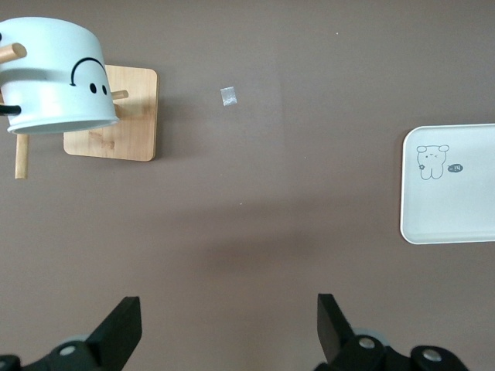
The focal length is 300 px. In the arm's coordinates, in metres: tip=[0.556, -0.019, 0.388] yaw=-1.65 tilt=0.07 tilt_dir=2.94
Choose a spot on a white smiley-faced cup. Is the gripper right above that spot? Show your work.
White smiley-faced cup: at (59, 86)
Where the gripper would land: (246, 187)
Offset right in the picture ~ -0.152 m
Offset up in the picture ~ 0.136 m
Picture right, in the arm's axes = (cos(yaw), sin(yaw)) = (cos(-1.65), sin(-1.65)) = (-0.079, -0.997)
Picture up, in the arm's axes = (-sin(yaw), cos(yaw)) = (0.997, -0.079)
Move = offset right * picture right + offset up * picture up = -0.152 * (-0.079, -0.997) + 0.136 * (0.997, -0.079) = (0.148, 0.141) m
Goal = tip + move = (0.556, -0.019) + (0.148, 0.141) = (0.704, 0.122) m
Distance to move = sqrt(0.148**2 + 0.141**2) = 0.204 m
Lined up (within 0.02 m)? 0.204 >= 0.02, so no
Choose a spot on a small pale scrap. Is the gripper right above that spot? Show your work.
Small pale scrap: at (229, 98)
Where the gripper would land: (246, 187)
Offset right in the picture ~ -0.027 m
Offset up in the picture ~ 0.161 m
Picture right, in the arm's axes = (cos(yaw), sin(yaw)) = (cos(-1.65), sin(-1.65)) = (-0.079, -0.997)
Picture up, in the arm's axes = (-sin(yaw), cos(yaw)) = (0.997, -0.079)
Move = offset right * picture right + offset up * picture up = -0.027 * (-0.079, -0.997) + 0.161 * (0.997, -0.079) = (0.163, 0.014) m
Goal = tip + move = (0.556, -0.019) + (0.163, 0.014) = (0.719, -0.005) m
Distance to move = sqrt(0.163**2 + 0.014**2) = 0.164 m
Lined up (within 0.02 m)? 0.164 >= 0.02, so no
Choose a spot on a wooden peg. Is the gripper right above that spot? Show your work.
Wooden peg: at (12, 52)
Where the gripper would land: (246, 187)
Offset right in the picture ~ -0.149 m
Offset up in the picture ~ 0.150 m
Picture right, in the arm's axes = (cos(yaw), sin(yaw)) = (cos(-1.65), sin(-1.65)) = (-0.079, -0.997)
Picture up, in the arm's axes = (-sin(yaw), cos(yaw)) = (0.997, -0.079)
Move = offset right * picture right + offset up * picture up = -0.149 * (-0.079, -0.997) + 0.150 * (0.997, -0.079) = (0.161, 0.137) m
Goal = tip + move = (0.556, -0.019) + (0.161, 0.137) = (0.717, 0.118) m
Distance to move = sqrt(0.161**2 + 0.137**2) = 0.211 m
Lined up (within 0.02 m)? 0.211 >= 0.02, so no
